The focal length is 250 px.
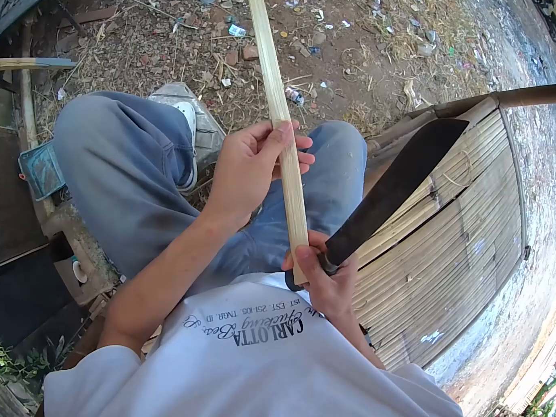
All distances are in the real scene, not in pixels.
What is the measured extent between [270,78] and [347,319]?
0.310m

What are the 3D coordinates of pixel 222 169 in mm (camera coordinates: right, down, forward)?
(-53, -38, 233)

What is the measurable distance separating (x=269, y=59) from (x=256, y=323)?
335mm

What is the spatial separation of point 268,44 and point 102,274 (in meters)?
1.226

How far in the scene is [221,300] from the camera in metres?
0.320

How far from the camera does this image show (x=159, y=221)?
0.276m

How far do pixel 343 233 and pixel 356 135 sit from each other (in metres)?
0.326

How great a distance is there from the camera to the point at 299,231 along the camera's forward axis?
0.269 meters

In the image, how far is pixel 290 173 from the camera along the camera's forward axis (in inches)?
10.40

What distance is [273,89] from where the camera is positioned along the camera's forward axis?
0.254 m

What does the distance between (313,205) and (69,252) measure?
1.312m

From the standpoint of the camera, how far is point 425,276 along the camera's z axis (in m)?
0.612

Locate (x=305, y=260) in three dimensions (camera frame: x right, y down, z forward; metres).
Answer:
(0.029, 0.056, 0.261)

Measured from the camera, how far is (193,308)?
0.286 m

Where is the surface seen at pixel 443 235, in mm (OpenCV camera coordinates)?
(490, 80, 606)

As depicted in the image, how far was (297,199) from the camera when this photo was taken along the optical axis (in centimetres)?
26.7

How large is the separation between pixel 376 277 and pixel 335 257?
15.40 inches

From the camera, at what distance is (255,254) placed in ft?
1.269
